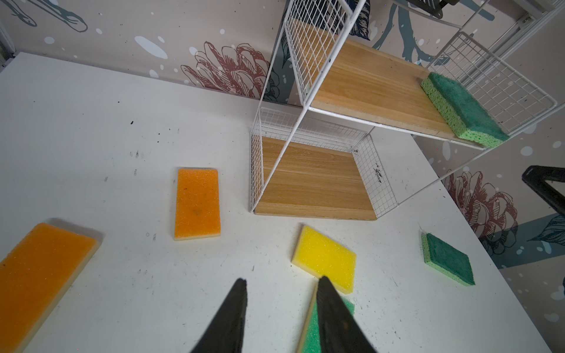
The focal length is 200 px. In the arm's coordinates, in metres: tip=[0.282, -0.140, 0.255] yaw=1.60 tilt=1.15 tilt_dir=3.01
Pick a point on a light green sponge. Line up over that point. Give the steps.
Light green sponge: pixel (307, 342)
Spot straight below the gripper: (219, 321)
Gap right in the picture ≈ 0.122 m
Gap up in the picture ≈ -0.024 m
Picture right, in the arm's axes = (cos(yaw), sin(yaw)) = (cos(1.60), sin(1.60)) = (-0.029, 1.000)
Picture up, in the arm's axes = (-sin(yaw), cos(yaw)) = (-1.000, -0.029)
Move = gap right × picture right + gap up × picture up = 0.122 × (-0.029, 1.000) + (-0.024) × (-1.000, -0.029) = (0.020, 0.123) m
New position = tip + move = (0.282, -0.140) + (0.020, 0.123) = (0.302, -0.017) m
Distance to move = √(0.020² + 0.123²) = 0.125 m
Already lined up (within 0.02 m)? 0.125 ≥ 0.02, so no
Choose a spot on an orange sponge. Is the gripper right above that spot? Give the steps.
Orange sponge: pixel (197, 219)
Spot straight below the gripper: (219, 321)
Gap right in the picture ≈ -0.059 m
Gap up in the picture ≈ 0.123 m
Picture right, in the arm's axes = (cos(yaw), sin(yaw)) = (cos(1.60), sin(1.60)) = (-0.029, 1.000)
Picture up, in the arm's axes = (-sin(yaw), cos(yaw)) = (-1.000, -0.029)
Move = gap right × picture right + gap up × picture up = -0.059 × (-0.029, 1.000) + 0.123 × (-1.000, -0.029) = (-0.121, -0.063) m
New position = tip + move = (0.282, -0.140) + (-0.121, -0.063) = (0.161, -0.203) m
Distance to move = √((-0.121)² + (-0.063)²) = 0.136 m
Lined up (within 0.02 m)? 0.136 ≥ 0.02, so no
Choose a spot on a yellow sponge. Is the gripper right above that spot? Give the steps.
Yellow sponge: pixel (320, 256)
Spot straight below the gripper: (219, 321)
Gap right in the picture ≈ 0.160 m
Gap up in the picture ≈ 0.090 m
Picture right, in the arm's axes = (cos(yaw), sin(yaw)) = (cos(1.60), sin(1.60)) = (-0.029, 1.000)
Picture up, in the arm's axes = (-sin(yaw), cos(yaw)) = (-1.000, -0.029)
Move = gap right × picture right + gap up × picture up = 0.160 × (-0.029, 1.000) + 0.090 × (-1.000, -0.029) = (-0.095, 0.157) m
New position = tip + move = (0.282, -0.140) + (-0.095, 0.157) = (0.187, 0.017) m
Distance to move = √((-0.095)² + 0.157²) = 0.184 m
Lined up (within 0.02 m)? 0.184 ≥ 0.02, so no
